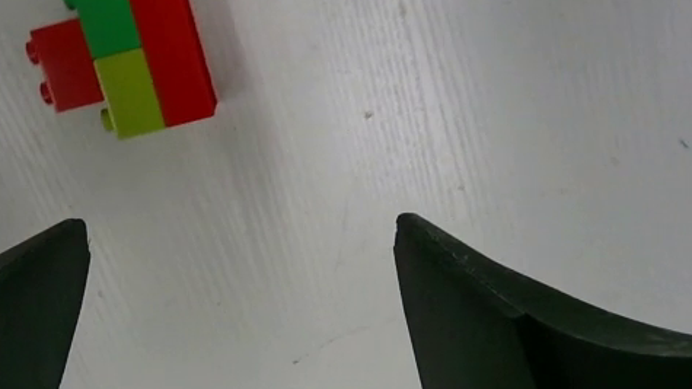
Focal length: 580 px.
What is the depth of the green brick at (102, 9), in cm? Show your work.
Physical size ~ 1.8 cm
Edge pixels: (79, 17), (128, 2)
Size in pixels = sqrt((128 - 79)**2 + (17 - 2)**2) = 51 px
Distance = focal length * physical size / size in pixels = 580 * 1.8 / 51 = 20.5 cm
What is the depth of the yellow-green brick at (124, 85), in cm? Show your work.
Physical size ~ 3.0 cm
Edge pixels: (117, 55), (136, 134)
Size in pixels = sqrt((136 - 117)**2 + (134 - 55)**2) = 81 px
Distance = focal length * physical size / size in pixels = 580 * 3.0 / 81 = 21.5 cm
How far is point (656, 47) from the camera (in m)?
0.251
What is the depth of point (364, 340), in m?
0.281
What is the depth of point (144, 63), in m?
0.212
